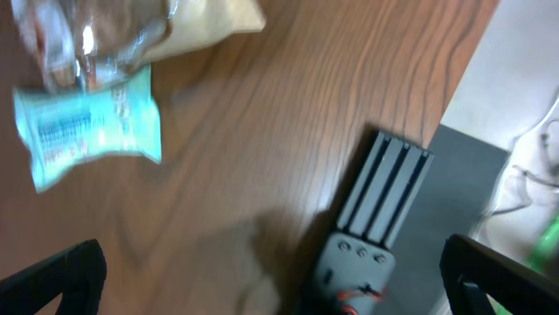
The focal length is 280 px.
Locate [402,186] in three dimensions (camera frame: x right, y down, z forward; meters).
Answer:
(0.120, 0.029, 0.270)

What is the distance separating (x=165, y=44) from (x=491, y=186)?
1.147 ft

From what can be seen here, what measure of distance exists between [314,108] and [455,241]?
0.675 feet

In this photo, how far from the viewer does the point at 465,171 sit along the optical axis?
0.294 metres

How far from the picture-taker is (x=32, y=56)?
0.267m

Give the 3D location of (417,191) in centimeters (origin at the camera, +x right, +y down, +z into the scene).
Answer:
(13.7, 3.4, 27.3)

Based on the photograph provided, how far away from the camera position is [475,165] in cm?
29.4

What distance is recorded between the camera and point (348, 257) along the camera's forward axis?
27.1 cm

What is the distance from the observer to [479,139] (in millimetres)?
292

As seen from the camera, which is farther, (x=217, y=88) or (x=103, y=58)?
(x=217, y=88)

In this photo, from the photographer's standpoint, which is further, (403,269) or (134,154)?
(403,269)

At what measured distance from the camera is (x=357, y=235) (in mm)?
275

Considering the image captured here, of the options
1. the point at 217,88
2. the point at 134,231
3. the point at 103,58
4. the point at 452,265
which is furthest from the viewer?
the point at 134,231

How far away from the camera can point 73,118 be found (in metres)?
0.244

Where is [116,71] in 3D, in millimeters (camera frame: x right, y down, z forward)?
(-135, -71, 237)

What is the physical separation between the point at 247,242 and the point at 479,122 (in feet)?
0.890

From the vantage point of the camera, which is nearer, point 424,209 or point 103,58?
point 103,58

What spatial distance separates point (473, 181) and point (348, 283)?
0.170 metres

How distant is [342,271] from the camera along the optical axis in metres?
0.273

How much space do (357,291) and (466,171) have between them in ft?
0.550

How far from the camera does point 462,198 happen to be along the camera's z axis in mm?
299

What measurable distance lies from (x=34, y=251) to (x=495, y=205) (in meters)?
0.501

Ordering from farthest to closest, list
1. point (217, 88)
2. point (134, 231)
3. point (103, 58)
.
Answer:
1. point (134, 231)
2. point (217, 88)
3. point (103, 58)
